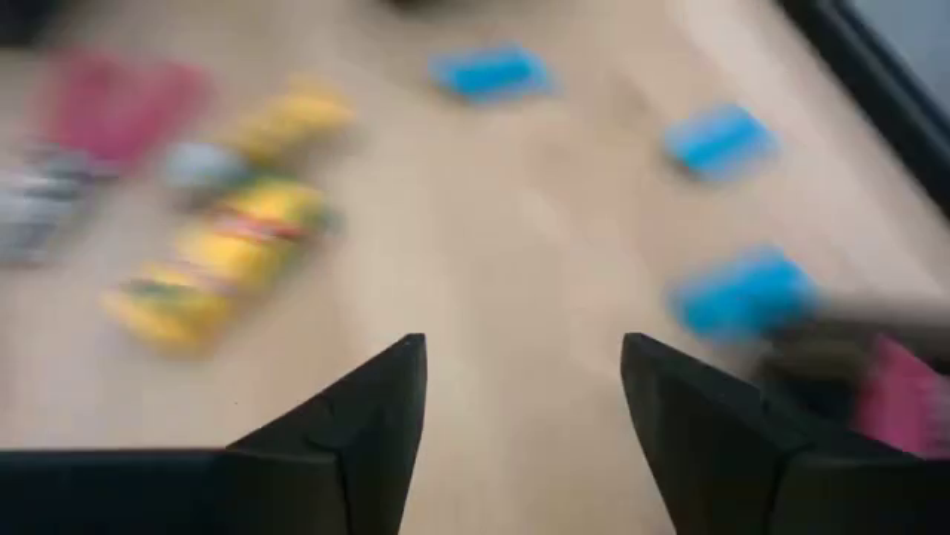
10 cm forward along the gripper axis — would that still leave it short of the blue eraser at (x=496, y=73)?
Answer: Yes.
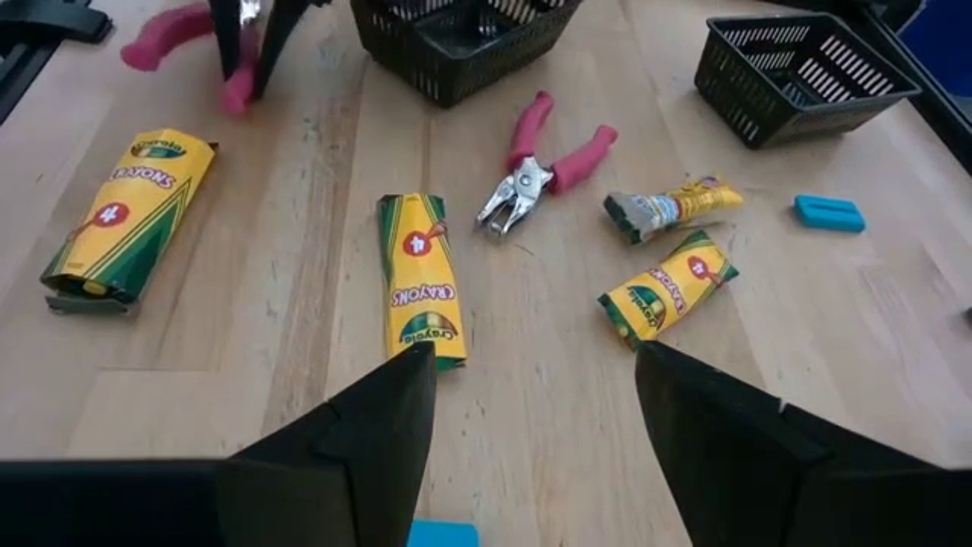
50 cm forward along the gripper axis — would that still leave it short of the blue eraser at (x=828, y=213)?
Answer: No.
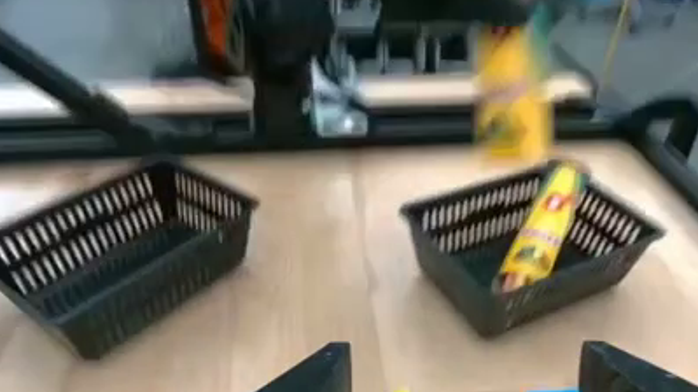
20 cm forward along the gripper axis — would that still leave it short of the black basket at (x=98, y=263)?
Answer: Yes.
